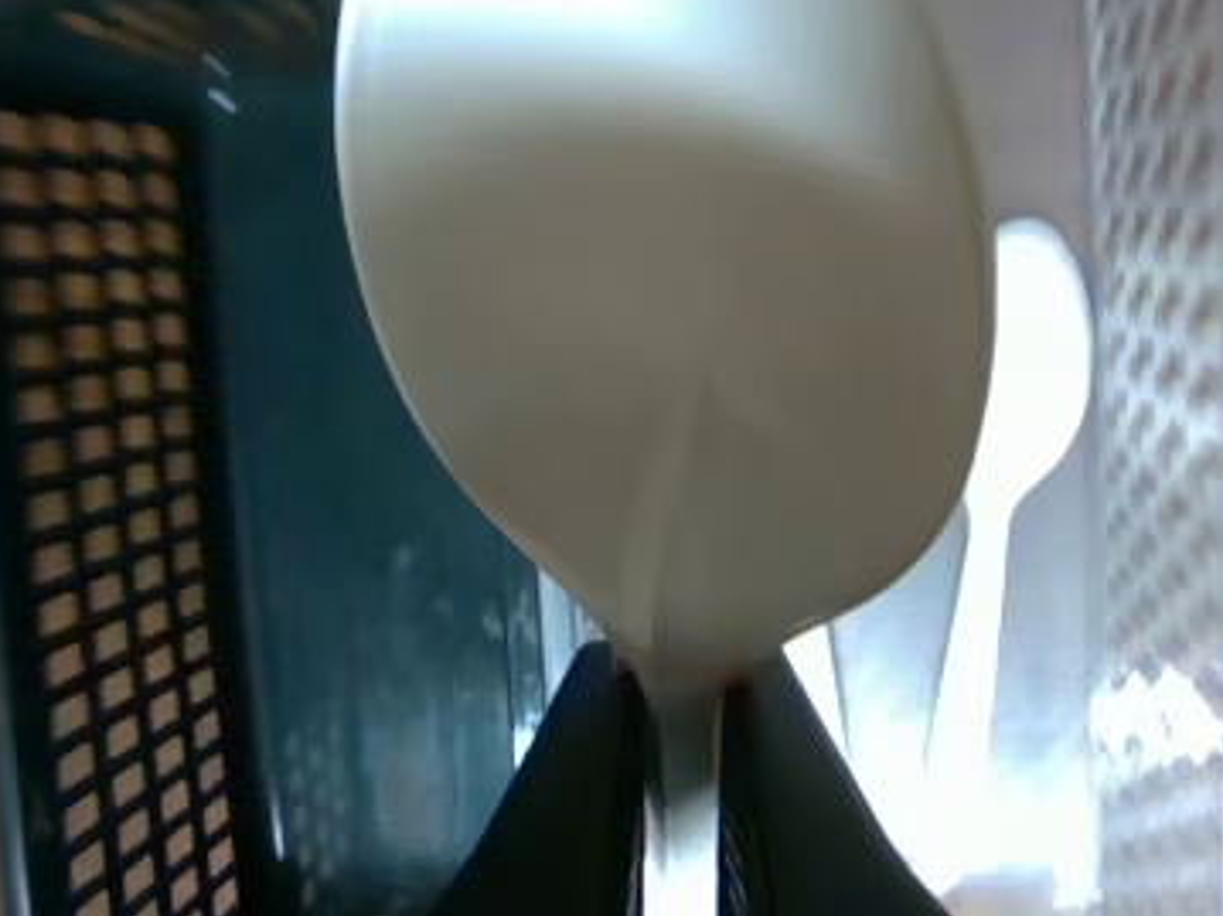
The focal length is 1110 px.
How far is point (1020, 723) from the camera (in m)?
0.273
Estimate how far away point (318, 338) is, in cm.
29.7
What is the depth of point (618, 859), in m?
0.065
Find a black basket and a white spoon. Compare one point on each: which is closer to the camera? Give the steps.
Black basket: pixel (257, 618), depth ≈ 30.5 cm
White spoon: pixel (1047, 325), depth ≈ 25.9 cm
Depths: 25.9 < 30.5
Closer to the camera: white spoon
